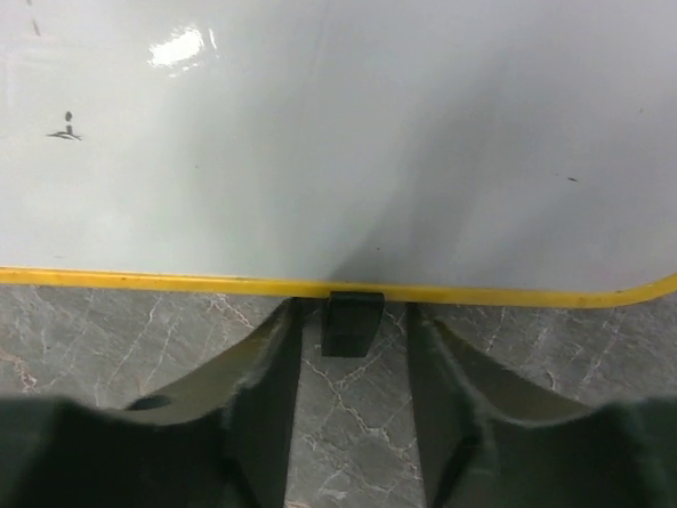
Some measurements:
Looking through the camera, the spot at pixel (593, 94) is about 4.3 inches away.
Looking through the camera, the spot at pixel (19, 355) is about 6.3 inches away.
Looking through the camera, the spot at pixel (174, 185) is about 5.0 inches away.
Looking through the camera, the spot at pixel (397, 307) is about 6.1 inches away.
